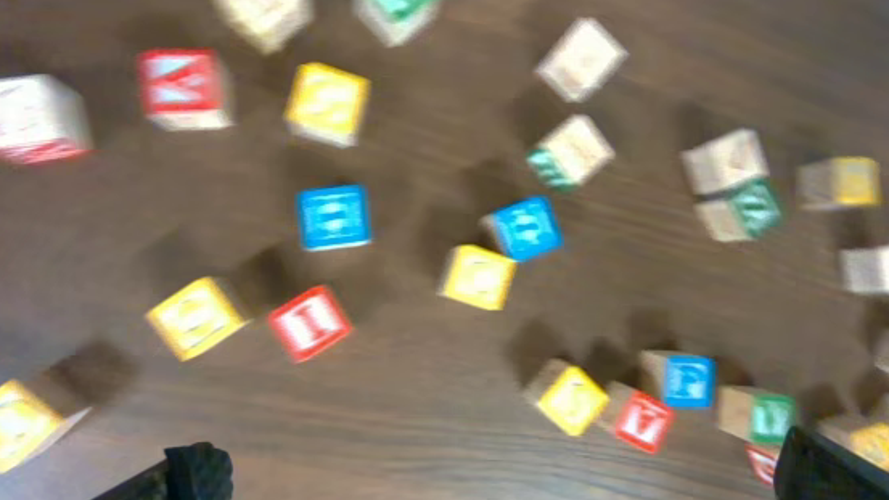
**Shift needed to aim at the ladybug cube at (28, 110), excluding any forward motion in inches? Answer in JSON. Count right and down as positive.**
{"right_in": -8.4, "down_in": -1.6}

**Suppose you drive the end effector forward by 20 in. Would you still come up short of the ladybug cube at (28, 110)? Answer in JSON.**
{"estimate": false}

